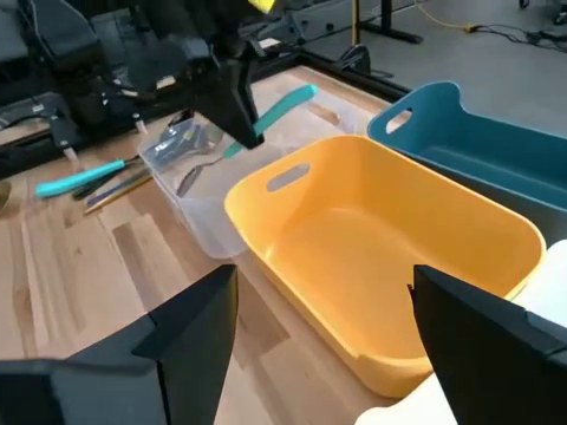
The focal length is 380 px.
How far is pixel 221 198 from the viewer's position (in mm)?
333

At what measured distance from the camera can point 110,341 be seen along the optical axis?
64 millimetres

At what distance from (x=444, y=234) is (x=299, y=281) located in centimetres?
12.4

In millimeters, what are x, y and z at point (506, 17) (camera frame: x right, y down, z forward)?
(1877, -1649, 3148)

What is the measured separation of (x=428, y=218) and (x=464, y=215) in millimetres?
36

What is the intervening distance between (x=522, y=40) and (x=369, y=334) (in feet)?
10.962

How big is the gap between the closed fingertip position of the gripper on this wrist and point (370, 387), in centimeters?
17.4

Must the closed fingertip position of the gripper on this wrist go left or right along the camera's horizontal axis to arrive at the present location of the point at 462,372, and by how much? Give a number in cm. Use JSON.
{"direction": "right", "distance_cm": 2.4}

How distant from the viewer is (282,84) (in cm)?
64.7

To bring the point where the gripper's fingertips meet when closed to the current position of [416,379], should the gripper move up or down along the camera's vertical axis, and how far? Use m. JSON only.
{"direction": "down", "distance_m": 0.072}

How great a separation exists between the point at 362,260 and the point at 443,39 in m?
3.246

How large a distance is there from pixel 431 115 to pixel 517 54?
112.39 inches

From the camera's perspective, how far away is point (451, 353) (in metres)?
0.083

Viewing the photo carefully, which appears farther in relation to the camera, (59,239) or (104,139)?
(104,139)

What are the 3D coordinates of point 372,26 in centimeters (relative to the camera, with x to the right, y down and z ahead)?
(77.4, -161.1, 327.9)

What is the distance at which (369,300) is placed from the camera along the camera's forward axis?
0.303 metres

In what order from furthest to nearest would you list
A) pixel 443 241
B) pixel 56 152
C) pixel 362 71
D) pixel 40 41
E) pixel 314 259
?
1. pixel 362 71
2. pixel 56 152
3. pixel 40 41
4. pixel 314 259
5. pixel 443 241

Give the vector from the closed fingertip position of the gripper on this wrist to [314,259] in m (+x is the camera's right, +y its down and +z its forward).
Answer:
(0.015, 0.023, 0.234)

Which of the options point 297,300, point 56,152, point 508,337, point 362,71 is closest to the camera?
point 508,337

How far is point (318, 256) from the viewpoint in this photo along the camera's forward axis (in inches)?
13.54

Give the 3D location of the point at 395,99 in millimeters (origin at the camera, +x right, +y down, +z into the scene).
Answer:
(160, -161, 541)

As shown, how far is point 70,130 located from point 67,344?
36.7 centimetres

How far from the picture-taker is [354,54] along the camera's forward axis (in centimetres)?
62.8

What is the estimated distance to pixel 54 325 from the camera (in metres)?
0.337

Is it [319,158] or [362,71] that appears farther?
[362,71]

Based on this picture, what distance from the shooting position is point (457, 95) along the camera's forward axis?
1.324ft
